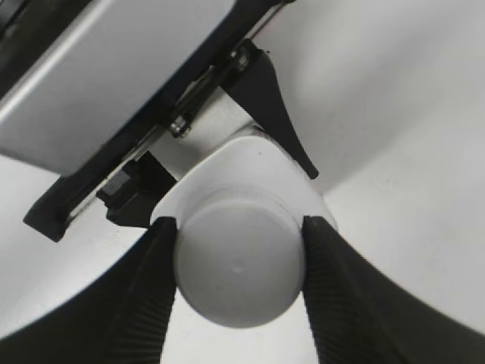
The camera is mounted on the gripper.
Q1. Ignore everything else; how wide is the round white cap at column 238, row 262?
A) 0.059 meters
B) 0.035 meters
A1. B

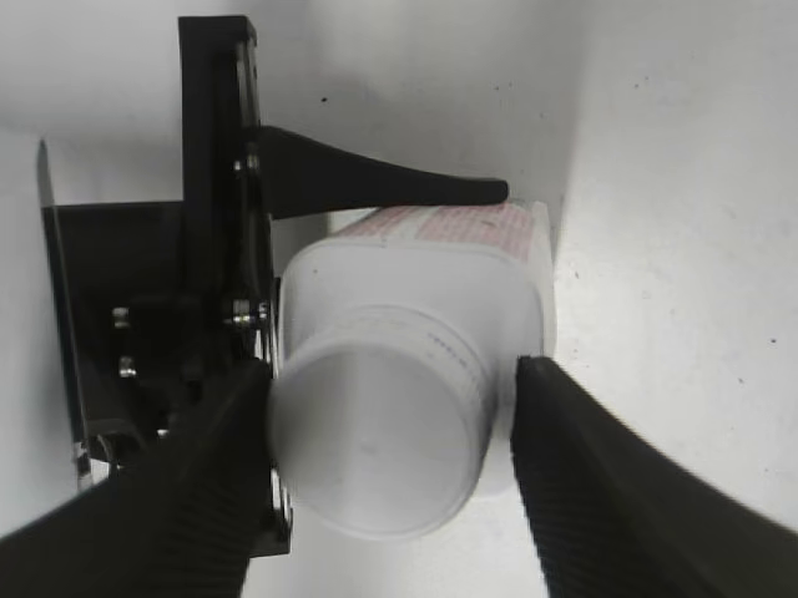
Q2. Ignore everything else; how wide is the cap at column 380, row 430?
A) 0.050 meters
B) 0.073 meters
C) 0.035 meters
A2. C

